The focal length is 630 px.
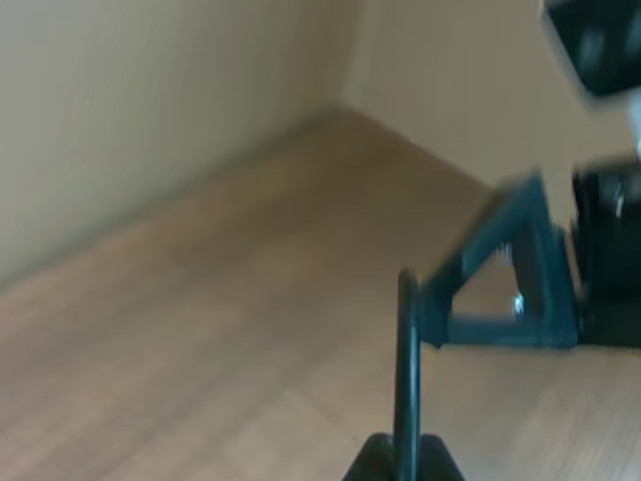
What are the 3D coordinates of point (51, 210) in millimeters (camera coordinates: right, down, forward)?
(-276, -31, 696)

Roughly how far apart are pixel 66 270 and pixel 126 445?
22.5cm

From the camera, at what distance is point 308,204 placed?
846mm

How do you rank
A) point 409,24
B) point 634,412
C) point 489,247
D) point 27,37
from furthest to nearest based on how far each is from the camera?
point 409,24 > point 634,412 > point 27,37 > point 489,247

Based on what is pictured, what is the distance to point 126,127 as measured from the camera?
71.4 centimetres

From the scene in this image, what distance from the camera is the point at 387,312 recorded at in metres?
0.725

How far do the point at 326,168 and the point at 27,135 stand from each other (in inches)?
15.71

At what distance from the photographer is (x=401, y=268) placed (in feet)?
2.568

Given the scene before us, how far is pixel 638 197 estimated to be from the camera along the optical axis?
0.643 ft

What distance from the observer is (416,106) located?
3.178 ft

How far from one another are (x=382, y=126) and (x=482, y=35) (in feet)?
0.761

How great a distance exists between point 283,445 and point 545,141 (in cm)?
55.1

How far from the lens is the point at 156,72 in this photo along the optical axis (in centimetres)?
70.5

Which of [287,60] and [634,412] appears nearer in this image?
[634,412]

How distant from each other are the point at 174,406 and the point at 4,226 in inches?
9.78

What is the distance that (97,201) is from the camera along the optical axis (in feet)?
2.426

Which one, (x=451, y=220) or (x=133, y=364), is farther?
(x=451, y=220)

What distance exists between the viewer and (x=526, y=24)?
2.617 feet

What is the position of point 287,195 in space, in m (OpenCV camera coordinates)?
(-0.040, -0.060, 0.853)

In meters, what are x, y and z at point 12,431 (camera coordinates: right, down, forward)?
(-0.258, 0.163, 0.570)

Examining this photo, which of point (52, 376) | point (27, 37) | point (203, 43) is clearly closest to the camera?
point (27, 37)

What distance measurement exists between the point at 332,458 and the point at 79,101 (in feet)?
1.391

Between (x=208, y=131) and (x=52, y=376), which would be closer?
(x=52, y=376)
